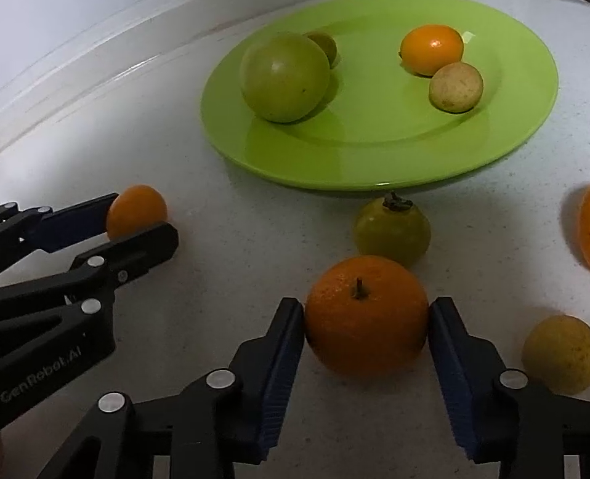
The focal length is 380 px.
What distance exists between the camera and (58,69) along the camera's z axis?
323mm

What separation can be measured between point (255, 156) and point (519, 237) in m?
0.126

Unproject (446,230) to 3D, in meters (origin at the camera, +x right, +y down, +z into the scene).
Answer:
(0.062, -0.003, 0.148)

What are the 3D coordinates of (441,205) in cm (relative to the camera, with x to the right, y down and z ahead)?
(6.3, -1.4, 15.6)

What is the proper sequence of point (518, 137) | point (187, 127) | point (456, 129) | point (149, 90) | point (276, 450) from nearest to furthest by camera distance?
point (276, 450) → point (518, 137) → point (456, 129) → point (187, 127) → point (149, 90)

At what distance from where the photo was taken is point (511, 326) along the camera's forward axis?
11.9 cm

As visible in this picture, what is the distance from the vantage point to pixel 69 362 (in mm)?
96

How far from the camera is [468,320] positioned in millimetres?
125

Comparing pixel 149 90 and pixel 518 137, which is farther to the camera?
pixel 149 90

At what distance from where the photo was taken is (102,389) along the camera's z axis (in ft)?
0.493

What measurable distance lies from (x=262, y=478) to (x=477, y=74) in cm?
20.3

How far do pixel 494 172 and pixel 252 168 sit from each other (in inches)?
4.47

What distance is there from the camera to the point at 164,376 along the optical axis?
0.147 metres

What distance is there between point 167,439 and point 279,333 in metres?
0.043

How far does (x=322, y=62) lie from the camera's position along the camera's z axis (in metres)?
0.181

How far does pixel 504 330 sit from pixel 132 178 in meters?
0.224

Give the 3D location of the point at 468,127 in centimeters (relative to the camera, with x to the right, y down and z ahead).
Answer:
(8.2, -5.3, 16.1)

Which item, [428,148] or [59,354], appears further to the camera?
[428,148]

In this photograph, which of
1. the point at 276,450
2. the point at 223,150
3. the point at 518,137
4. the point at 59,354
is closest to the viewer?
the point at 59,354

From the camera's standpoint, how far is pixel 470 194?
0.506 ft

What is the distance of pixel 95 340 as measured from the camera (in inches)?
4.13

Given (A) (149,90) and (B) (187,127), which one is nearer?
(B) (187,127)

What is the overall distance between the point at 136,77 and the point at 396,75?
26.1cm
